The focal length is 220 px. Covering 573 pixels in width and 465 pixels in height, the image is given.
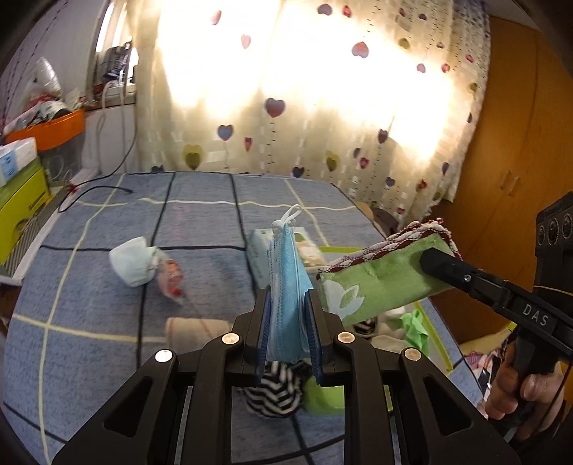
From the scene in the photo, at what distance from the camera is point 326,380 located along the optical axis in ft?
0.212

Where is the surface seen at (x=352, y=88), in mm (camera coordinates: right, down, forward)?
(230, -511, 590)

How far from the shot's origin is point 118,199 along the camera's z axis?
392 millimetres

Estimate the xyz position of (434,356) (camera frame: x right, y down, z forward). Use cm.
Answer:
(24.1, 18.8, 25.6)

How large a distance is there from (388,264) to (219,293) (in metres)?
0.228

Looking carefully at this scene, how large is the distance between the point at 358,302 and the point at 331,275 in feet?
0.097

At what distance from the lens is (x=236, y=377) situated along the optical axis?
6.5 centimetres

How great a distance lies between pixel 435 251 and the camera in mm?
131

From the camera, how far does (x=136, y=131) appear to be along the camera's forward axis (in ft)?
1.473

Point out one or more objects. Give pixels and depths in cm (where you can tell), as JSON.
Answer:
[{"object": "blue checked bedspread", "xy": [90, 303]}, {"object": "folded green towel", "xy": [379, 279], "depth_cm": 15.1}]

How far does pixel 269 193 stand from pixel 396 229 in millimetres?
782

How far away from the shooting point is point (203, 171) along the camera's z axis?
1.889 feet

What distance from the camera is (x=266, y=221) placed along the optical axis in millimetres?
455

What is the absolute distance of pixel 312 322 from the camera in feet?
0.293

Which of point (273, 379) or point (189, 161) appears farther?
point (189, 161)

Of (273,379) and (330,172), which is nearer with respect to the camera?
(273,379)

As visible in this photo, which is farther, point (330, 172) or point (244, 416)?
point (330, 172)

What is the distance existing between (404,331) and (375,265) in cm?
18.3
